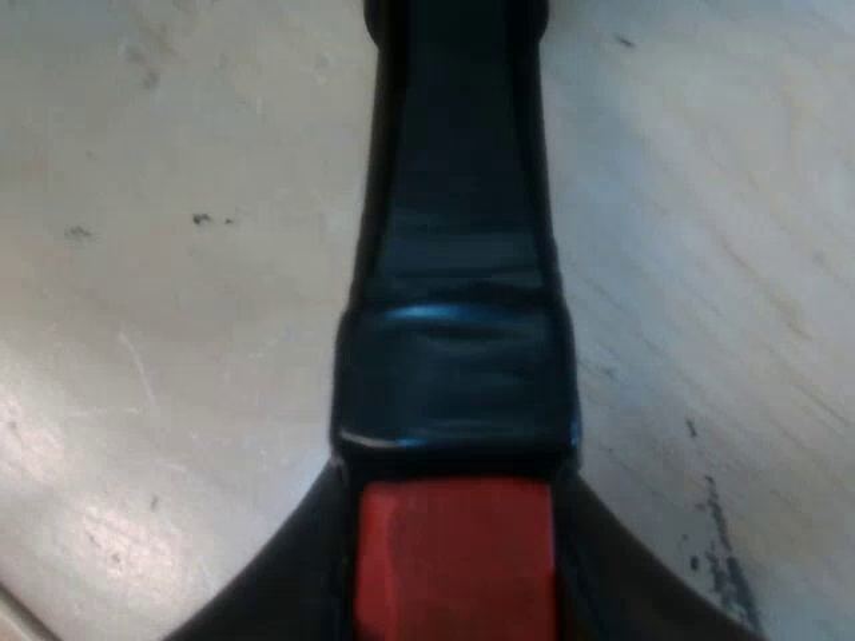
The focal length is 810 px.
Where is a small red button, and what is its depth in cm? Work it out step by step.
Pixel: (456, 561)
Edges: (357, 559), (553, 559)
Span in pixels = 553 - 357 = 196 px
Real span ~ 2.0 cm
Depth = focal length * real span / span in pixels = 810 * 2.0 / 196 = 8.3 cm
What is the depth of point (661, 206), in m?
0.185
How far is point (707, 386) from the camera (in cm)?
17.4
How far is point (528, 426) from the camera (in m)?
0.092
